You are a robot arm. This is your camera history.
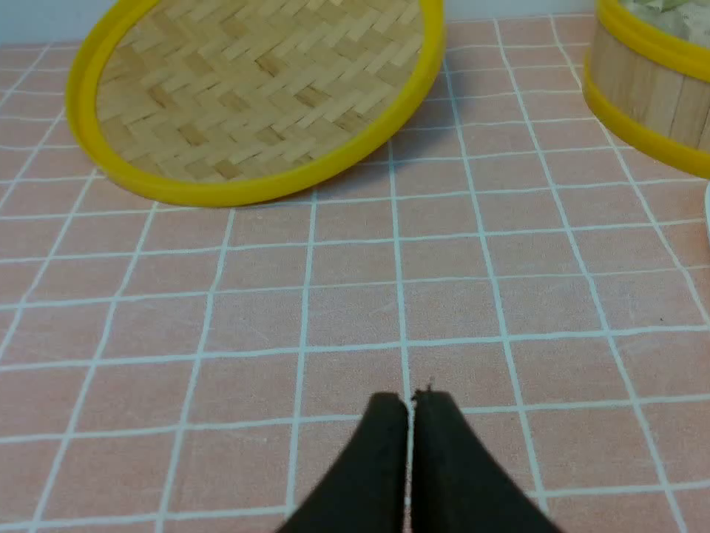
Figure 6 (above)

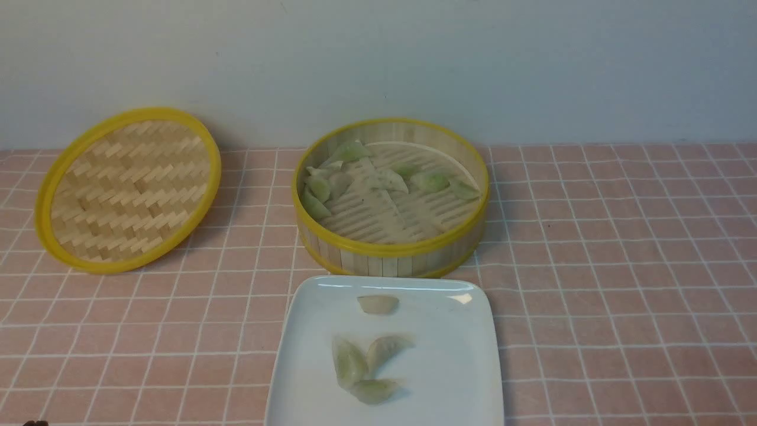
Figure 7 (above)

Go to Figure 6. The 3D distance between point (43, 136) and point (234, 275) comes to 21 centimeters.
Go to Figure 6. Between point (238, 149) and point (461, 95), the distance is 17 centimeters.
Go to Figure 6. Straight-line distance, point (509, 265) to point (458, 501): 28 centimeters.
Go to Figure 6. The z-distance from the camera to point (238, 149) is 42 centimeters.
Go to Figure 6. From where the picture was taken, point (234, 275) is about 35 centimeters away.
